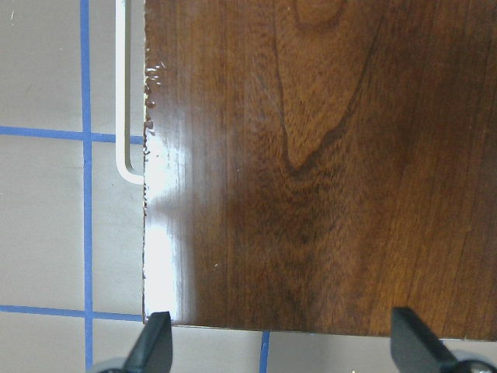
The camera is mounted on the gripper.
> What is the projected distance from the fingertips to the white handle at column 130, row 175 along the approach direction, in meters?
0.138 m.
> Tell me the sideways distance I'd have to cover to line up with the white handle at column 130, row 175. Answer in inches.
Left by 4.4 in.
